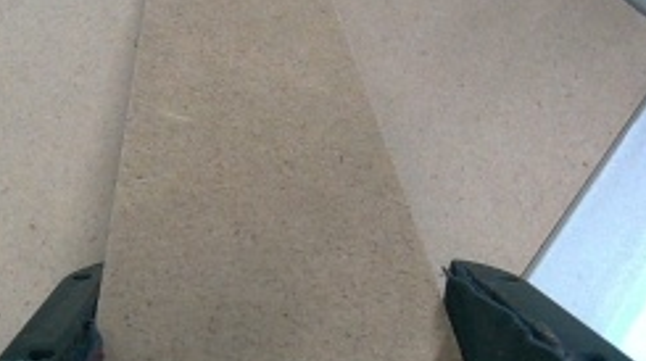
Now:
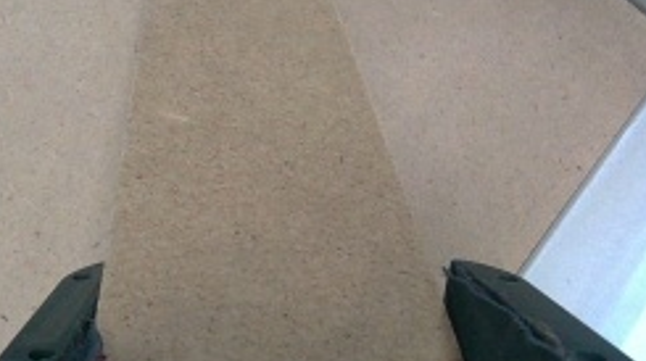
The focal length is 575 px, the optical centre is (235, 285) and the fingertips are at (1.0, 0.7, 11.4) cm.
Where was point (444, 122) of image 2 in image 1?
[447, 118]
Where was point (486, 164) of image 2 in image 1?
[491, 160]
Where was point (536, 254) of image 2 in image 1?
[546, 249]
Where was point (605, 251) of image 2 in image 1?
[616, 246]
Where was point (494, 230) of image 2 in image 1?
[501, 226]
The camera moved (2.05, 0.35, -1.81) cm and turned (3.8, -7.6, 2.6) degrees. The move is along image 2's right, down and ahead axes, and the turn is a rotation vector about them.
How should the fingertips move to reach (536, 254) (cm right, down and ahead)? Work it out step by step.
Match in image 1: (546, 249)
Lens distortion: small
Without the rotation = (546, 249) rotated by (-3.8, 7.6, -2.6) degrees = (650, 269)
Parallax in x = 650 - 536 = 114 px
Pixels from centre = 650 - 235 = 415 px
Depth = (focal length × move right - pixels from centre × move ahead) / parallax = (575 × 2.05 - 415 × (-1.81)) / 114 = (1178.75 - (-751.15)) / 114 = 1929.9 / 114 = 16.9 cm
Right of the camera = (x - centre x) × depth / focal length = (536 - 235) × 16.9 / 575 = 8.8 cm
Down from the camera = (y - centre y) × depth / focal length = (254 - 285) × 16.9 / 575 = -0.9 cm
From the fingertips = (right, down, depth) - fingertips = (8.8, -0.9, 16.9) - (1.0, 0.7, 11.4) = (7.8, -1.6, 5.5) cm
Between the fingers? no
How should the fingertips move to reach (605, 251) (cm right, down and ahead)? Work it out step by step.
Match in image 1: (616, 246)
Lens distortion: small
Without the rotation = (616, 246) rotated by (-3.8, 7.6, -2.6) degrees = (734, 261)
Parallax in x = 734 - 605 = 129 px
Pixels from centre = 734 - 235 = 499 px
Depth = (focal length × move right - pixels from centre × move ahead) / parallax = (575 × 2.05 - 499 × (-1.81)) / 129 = (1178.75 - (-903.19)) / 129 = 2081.94 / 129 = 16.1 cm
Right of the camera = (x - centre x) × depth / focal length = (605 - 235) × 16.1 / 575 = 10.4 cm
Down from the camera = (y - centre y) × depth / focal length = (251 - 285) × 16.1 / 575 = -1.0 cm
From the fingertips = (right, down, depth) - fingertips = (10.4, -1.0, 16.1) - (1.0, 0.7, 11.4) = (9.4, -1.7, 4.7) cm
Between the fingers? no
